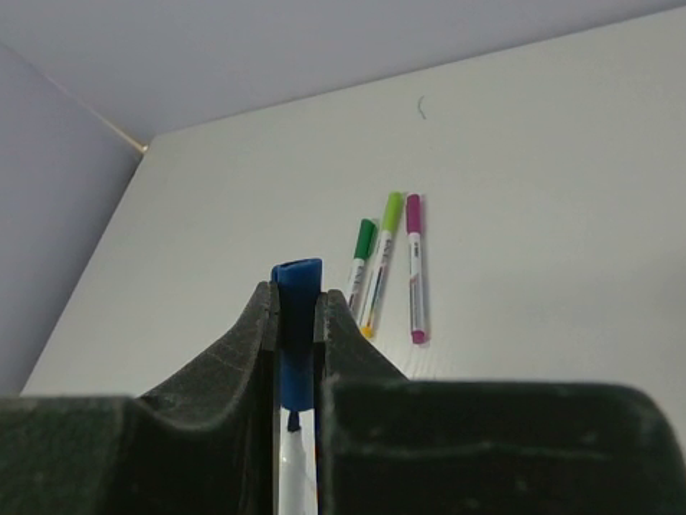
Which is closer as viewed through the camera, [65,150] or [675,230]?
[675,230]

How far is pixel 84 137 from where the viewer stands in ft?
2.75

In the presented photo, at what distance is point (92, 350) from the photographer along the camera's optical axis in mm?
670

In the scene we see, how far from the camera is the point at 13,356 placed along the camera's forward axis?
2.466 feet

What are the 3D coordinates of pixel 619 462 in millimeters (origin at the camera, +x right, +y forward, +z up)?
(16, 33, -12)

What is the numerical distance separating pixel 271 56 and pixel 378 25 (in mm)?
146

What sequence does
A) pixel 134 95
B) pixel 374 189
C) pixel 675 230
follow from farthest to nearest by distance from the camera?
pixel 134 95, pixel 374 189, pixel 675 230

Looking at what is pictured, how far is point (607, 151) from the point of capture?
0.44 meters

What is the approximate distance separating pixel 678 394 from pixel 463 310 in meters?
0.15

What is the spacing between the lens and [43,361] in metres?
0.71

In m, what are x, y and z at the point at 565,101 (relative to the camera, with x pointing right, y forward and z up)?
(0.192, 0.483, 0.134)

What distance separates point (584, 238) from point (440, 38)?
0.878ft

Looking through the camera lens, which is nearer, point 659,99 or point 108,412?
point 108,412

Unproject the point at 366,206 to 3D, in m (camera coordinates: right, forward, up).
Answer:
(0.022, 0.547, 0.050)

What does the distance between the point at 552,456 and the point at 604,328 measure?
0.38 m

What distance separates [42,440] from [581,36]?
22.51 inches

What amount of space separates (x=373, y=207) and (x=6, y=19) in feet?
1.82

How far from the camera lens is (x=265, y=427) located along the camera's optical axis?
0.10 metres

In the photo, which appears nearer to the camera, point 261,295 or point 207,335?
point 261,295

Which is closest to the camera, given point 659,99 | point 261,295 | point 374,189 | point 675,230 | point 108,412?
point 108,412

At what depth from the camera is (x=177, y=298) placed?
630mm

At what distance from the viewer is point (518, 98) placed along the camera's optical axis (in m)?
0.51

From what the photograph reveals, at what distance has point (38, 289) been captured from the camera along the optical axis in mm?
780
